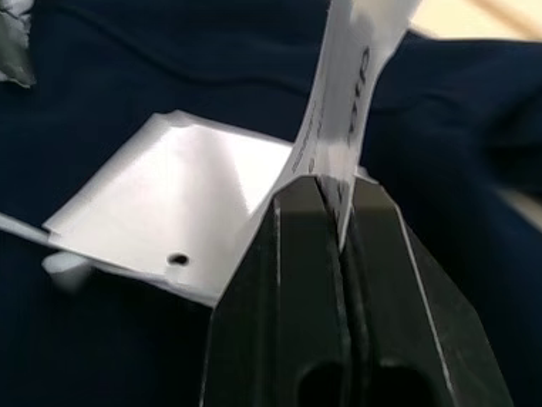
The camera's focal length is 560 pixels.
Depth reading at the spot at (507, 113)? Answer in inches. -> 7.9 inches
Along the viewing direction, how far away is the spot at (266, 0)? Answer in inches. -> 9.1 inches
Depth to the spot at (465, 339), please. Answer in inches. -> 2.4 inches
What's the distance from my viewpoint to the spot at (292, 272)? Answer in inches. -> 2.6 inches
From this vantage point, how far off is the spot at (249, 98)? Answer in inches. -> 8.2 inches
